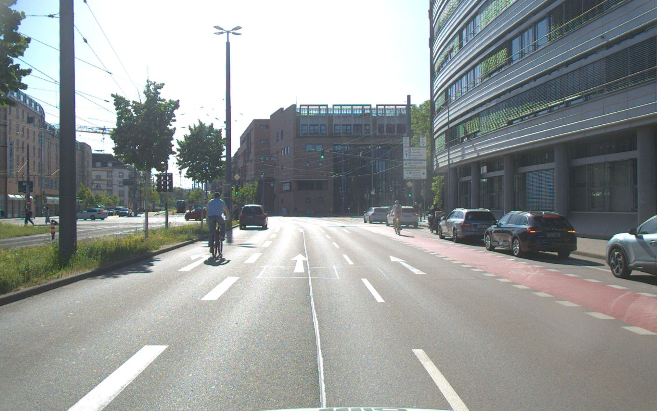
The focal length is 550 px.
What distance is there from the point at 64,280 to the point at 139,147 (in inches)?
429

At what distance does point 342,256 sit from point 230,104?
27.6 meters

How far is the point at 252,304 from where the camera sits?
868 centimetres

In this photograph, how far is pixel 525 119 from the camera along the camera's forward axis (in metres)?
30.3

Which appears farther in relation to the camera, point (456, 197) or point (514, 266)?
point (456, 197)

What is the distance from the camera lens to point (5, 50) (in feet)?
29.0

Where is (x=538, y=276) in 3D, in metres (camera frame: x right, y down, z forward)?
(4.68, 1.63, 12.65)

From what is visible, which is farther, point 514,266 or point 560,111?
point 560,111

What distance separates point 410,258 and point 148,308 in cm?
1009

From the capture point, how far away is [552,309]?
8.57 m

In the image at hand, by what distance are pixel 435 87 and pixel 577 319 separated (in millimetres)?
42610

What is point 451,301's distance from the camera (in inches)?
361

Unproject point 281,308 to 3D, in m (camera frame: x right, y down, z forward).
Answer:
(-0.79, 1.52, 8.31)

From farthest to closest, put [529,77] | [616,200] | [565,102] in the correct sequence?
[529,77], [565,102], [616,200]

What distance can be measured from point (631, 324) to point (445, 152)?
45.8 meters

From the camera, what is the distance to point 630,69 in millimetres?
21669

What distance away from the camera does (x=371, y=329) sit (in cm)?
687

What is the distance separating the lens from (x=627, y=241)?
1270 cm

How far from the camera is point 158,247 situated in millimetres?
17303

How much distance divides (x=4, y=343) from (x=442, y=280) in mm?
8175

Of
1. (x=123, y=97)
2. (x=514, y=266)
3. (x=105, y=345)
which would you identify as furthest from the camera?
(x=123, y=97)

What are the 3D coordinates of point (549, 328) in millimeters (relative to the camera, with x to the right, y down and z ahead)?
(2788, 1565, 7159)
